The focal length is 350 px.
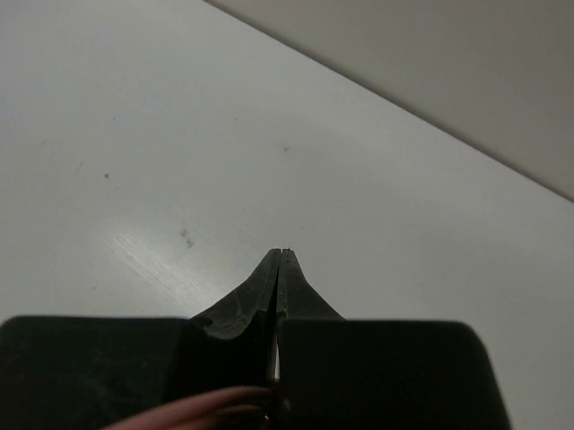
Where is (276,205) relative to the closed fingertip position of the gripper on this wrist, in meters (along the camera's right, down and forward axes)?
(-0.016, -0.027, 0.280)

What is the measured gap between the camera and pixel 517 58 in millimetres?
337

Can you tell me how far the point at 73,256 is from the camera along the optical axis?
15.90 inches

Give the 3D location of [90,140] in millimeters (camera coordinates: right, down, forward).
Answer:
(-268, -95, 457)

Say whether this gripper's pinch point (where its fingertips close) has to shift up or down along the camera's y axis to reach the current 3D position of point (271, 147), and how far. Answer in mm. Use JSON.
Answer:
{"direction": "up", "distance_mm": 103}

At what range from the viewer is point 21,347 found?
32 mm

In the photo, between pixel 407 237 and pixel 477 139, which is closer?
pixel 407 237

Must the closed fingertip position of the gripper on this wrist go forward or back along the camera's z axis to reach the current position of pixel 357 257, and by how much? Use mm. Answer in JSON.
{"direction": "forward", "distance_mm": 259}

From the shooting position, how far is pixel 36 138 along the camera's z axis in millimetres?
456

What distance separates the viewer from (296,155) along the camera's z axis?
453 millimetres

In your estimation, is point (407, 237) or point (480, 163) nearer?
point (407, 237)

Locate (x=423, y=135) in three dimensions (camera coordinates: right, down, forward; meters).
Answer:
(0.171, -0.102, 0.466)

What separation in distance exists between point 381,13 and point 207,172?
273 mm

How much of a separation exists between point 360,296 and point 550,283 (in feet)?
0.727

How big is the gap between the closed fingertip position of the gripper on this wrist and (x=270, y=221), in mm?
274

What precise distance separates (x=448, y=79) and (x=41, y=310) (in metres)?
0.526

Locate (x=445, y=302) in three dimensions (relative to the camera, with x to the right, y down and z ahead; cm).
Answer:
(16.8, 10.1, 39.2)

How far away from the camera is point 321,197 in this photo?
0.433 meters

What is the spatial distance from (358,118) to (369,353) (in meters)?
0.470

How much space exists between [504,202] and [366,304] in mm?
219

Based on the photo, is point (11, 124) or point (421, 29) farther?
point (11, 124)

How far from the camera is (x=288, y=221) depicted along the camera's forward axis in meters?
0.422

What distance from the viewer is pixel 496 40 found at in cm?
33.5

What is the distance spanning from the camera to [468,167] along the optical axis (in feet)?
1.477

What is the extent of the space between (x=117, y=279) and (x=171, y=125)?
207 millimetres

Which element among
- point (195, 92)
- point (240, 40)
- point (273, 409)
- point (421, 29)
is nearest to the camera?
point (273, 409)

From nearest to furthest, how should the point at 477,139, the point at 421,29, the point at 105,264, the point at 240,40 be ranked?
the point at 421,29 < the point at 105,264 < the point at 477,139 < the point at 240,40
